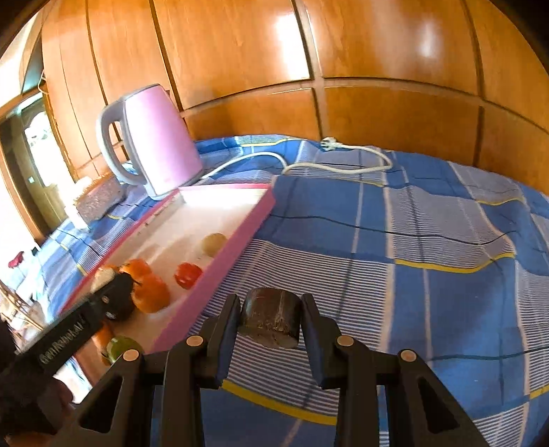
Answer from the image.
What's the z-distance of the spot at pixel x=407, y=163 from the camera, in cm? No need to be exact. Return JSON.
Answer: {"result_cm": 34}
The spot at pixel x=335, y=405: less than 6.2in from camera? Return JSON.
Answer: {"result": true}
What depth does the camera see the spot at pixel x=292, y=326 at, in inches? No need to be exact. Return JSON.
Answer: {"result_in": 4}
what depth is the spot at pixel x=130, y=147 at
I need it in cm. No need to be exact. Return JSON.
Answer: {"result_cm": 33}
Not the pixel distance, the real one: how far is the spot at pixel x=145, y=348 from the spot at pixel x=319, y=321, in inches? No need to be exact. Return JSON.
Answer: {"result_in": 6}
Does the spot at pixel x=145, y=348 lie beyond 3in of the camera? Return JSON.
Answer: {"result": true}
